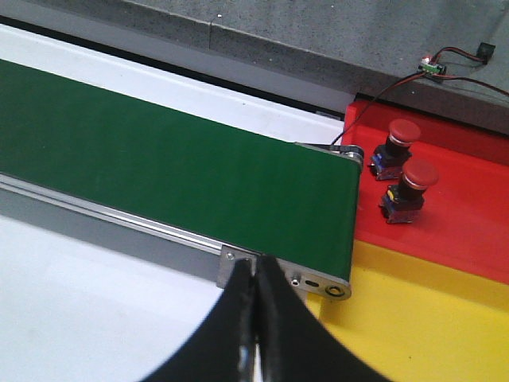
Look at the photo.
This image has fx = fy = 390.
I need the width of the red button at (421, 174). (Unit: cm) 3.5
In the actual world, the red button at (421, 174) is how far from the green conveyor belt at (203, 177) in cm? 22.7
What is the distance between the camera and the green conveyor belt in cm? 37.9
